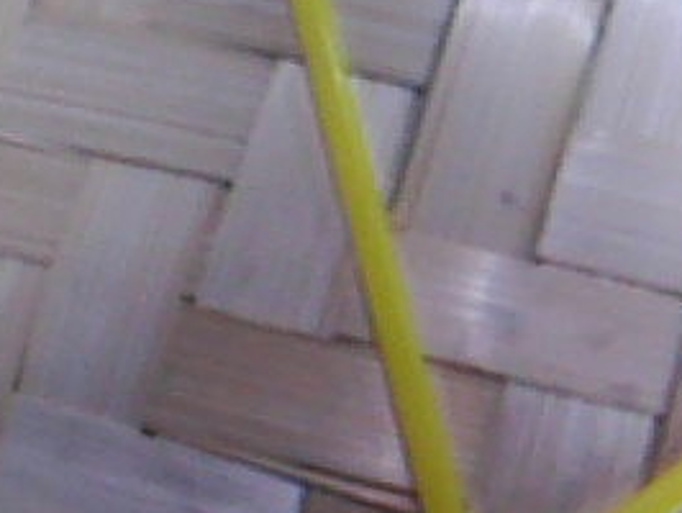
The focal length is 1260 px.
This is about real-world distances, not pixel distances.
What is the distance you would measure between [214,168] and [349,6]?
24mm

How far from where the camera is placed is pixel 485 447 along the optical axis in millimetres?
133

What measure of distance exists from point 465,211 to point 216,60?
0.033m

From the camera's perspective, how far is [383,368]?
0.135 metres

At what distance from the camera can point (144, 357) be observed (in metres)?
0.139

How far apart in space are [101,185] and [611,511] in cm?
6.7

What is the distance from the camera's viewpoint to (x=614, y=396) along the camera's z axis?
0.438 feet

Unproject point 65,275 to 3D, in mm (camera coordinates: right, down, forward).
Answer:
(-30, 2, 143)

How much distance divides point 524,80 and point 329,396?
4.1 centimetres

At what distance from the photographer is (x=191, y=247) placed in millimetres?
141

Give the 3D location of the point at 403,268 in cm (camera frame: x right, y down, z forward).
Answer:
(0.7, 0.1, 13.7)

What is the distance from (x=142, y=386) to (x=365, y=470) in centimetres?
2.6

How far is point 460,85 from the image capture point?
14.1 centimetres

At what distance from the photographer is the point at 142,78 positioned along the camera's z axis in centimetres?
14.7

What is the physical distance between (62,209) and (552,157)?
0.055m

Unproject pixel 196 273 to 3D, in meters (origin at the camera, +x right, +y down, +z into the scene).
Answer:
(-0.016, 0.002, 0.140)

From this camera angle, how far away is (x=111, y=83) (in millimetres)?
148

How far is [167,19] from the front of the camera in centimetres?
14.9
